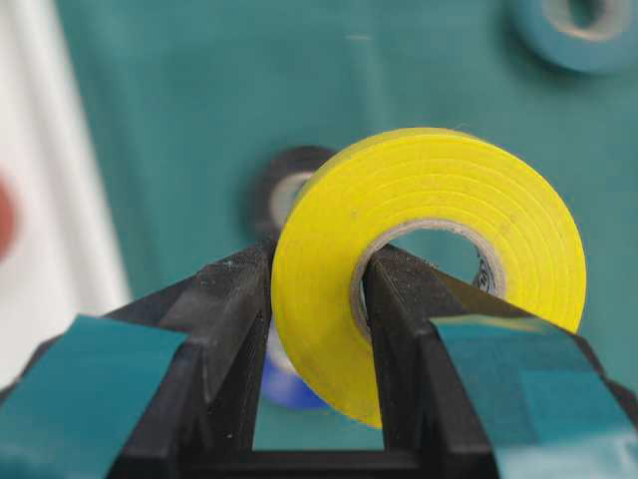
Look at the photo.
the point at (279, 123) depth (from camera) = 36.5 cm
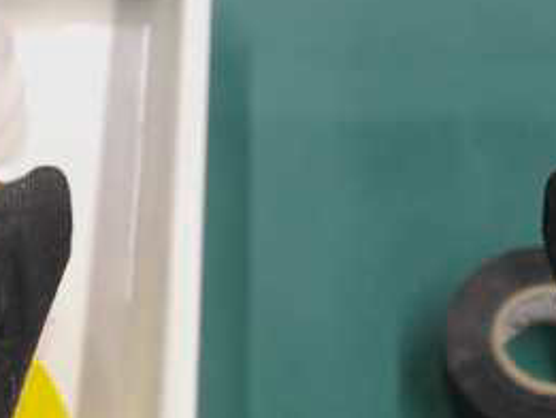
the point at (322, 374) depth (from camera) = 43.2 cm
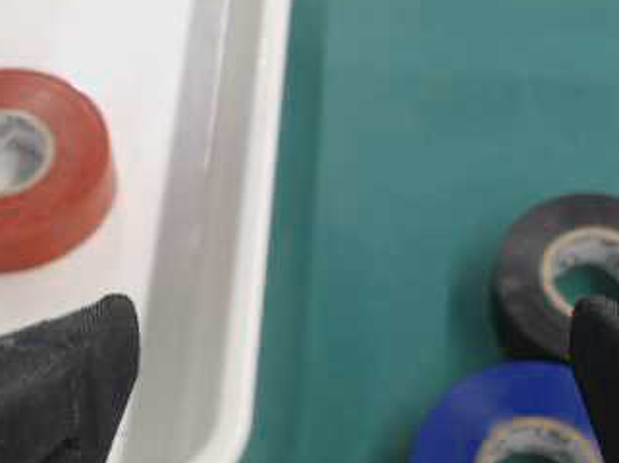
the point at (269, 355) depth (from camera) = 39.9 cm
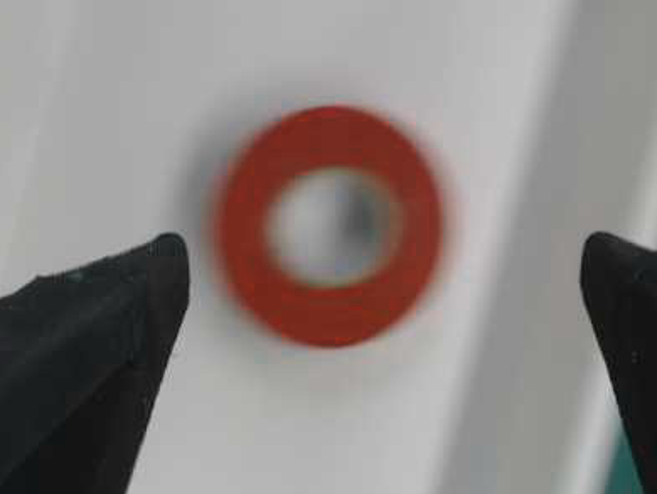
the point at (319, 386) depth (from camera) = 34.9 cm
